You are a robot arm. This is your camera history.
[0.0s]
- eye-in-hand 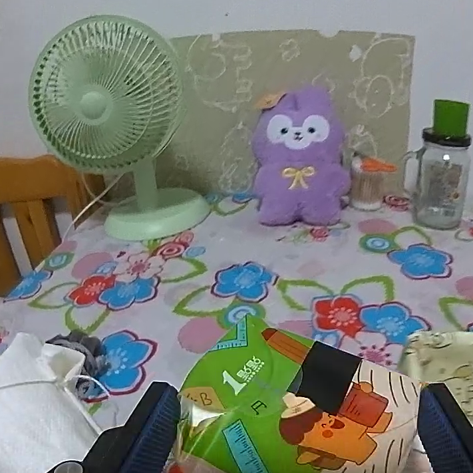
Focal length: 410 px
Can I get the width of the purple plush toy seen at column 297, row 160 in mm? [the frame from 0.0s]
Approximately 130 mm
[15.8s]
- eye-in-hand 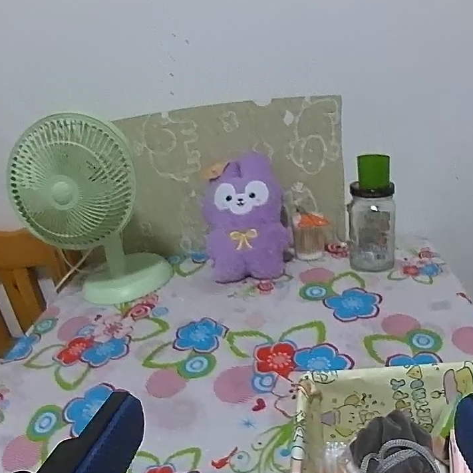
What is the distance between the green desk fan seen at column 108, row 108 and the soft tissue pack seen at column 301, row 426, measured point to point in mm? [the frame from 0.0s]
Approximately 459 mm
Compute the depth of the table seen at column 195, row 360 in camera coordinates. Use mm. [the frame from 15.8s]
Approximately 495 mm
